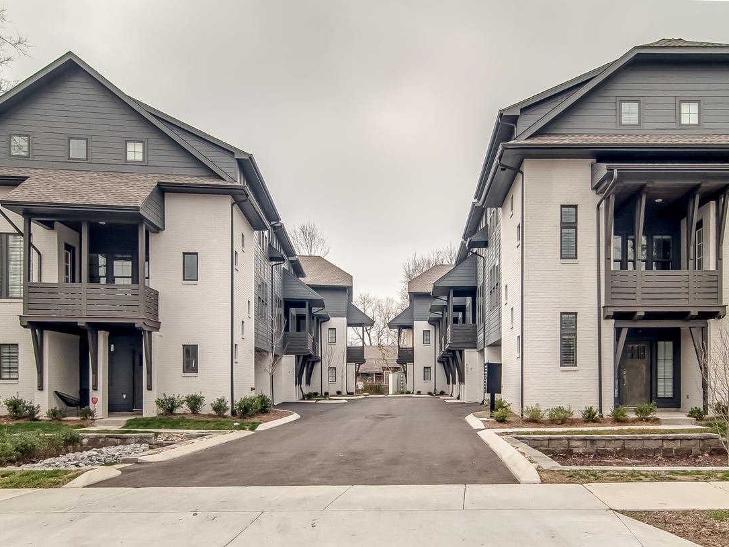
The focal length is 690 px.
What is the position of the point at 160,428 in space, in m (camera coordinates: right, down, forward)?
(-5.84, 4.44, 19.77)

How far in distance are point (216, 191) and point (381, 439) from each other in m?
10.6

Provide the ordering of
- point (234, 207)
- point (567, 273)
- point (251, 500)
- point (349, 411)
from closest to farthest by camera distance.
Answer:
1. point (251, 500)
2. point (567, 273)
3. point (234, 207)
4. point (349, 411)

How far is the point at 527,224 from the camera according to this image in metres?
20.3

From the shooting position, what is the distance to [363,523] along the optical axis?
812 centimetres

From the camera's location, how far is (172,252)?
23.3 meters

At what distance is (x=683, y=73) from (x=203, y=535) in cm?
1955

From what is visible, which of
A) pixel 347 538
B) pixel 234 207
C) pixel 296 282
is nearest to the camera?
pixel 347 538

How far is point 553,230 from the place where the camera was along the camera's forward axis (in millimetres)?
20216

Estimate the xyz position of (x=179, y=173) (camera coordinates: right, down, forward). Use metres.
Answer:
(-6.34, -3.42, 23.68)

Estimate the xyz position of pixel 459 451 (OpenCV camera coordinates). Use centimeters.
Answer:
(199, 375, 1448)

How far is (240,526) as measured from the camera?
8.19m

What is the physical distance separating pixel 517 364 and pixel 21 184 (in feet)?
53.9

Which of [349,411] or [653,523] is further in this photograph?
[349,411]

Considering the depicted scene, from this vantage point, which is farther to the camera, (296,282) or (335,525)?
(296,282)

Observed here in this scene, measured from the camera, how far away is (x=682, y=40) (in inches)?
874

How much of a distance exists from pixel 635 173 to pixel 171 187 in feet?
47.2

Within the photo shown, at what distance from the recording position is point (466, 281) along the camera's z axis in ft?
117

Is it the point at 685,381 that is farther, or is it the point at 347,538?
the point at 685,381

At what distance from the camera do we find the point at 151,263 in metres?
23.2

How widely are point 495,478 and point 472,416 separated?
13.0m

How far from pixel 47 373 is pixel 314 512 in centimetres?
1593

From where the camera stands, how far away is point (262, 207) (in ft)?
101
